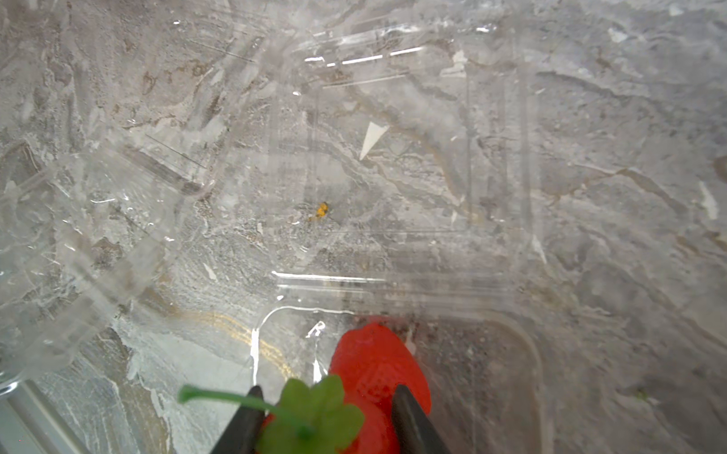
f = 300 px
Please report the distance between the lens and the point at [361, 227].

148 millimeters.

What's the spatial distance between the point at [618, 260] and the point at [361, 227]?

100 millimeters.

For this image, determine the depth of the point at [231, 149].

173 millimeters.

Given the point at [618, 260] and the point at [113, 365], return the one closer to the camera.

The point at [618, 260].

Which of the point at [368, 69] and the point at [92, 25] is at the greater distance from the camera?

The point at [92, 25].

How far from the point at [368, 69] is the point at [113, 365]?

219 millimeters.

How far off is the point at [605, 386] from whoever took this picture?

118 millimeters.

